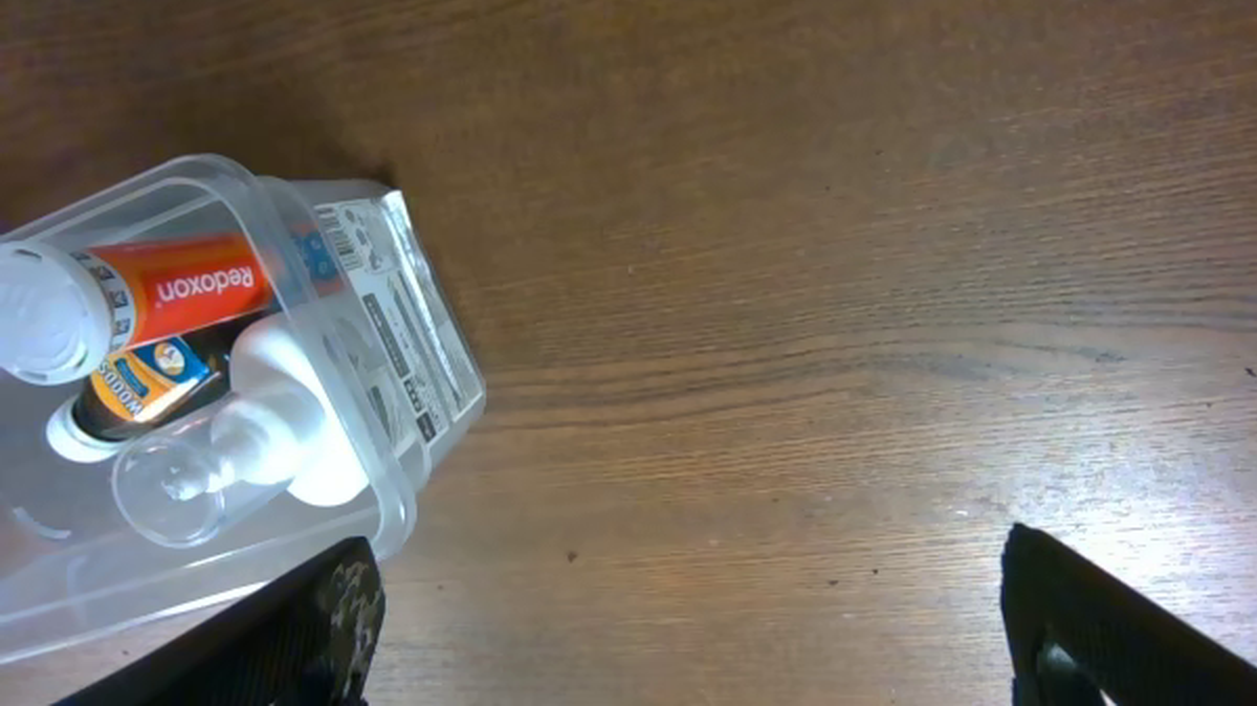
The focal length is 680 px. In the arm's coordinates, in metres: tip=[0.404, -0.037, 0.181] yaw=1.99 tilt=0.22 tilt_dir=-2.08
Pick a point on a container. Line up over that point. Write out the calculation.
Container: at (95, 579)
Spot straight below the gripper: (729, 297)
Gap right in the picture ~ -0.341 m
Gap up in the picture ~ -0.170 m
Picture right, in the arm's axes = (cos(yaw), sin(yaw)) = (cos(1.99), sin(1.99)) = (-0.407, 0.913)
Picture up, in the arm's axes = (-sin(yaw), cos(yaw)) = (-0.913, -0.407)
Move = gap right * picture right + gap up * picture up = -0.341 * (-0.407, 0.913) + (-0.170) * (-0.913, -0.407) = (0.294, -0.242) m
Goal = tip + move = (0.404, -0.037) + (0.294, -0.242) = (0.698, -0.279) m
Distance to move = sqrt(0.294**2 + (-0.242)**2) = 0.381 m
Lined up already (within 0.02 m)? 0.381 >= 0.02, so no
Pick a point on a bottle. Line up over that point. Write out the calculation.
Bottle: at (160, 380)
Spot straight below the gripper: (729, 297)
Gap right in the picture ~ -0.232 m
Gap up in the picture ~ -0.034 m
Picture right, in the arm's axes = (cos(yaw), sin(yaw)) = (cos(1.99), sin(1.99)) = (-0.407, 0.913)
Picture up, in the arm's axes = (-sin(yaw), cos(yaw)) = (-0.913, -0.407)
Move = gap right * picture right + gap up * picture up = -0.232 * (-0.407, 0.913) + (-0.034) * (-0.913, -0.407) = (0.125, -0.198) m
Goal = tip + move = (0.404, -0.037) + (0.125, -0.198) = (0.529, -0.235) m
Distance to move = sqrt(0.125**2 + (-0.198)**2) = 0.234 m
Lined up already (within 0.02 m)? 0.234 >= 0.02, so no
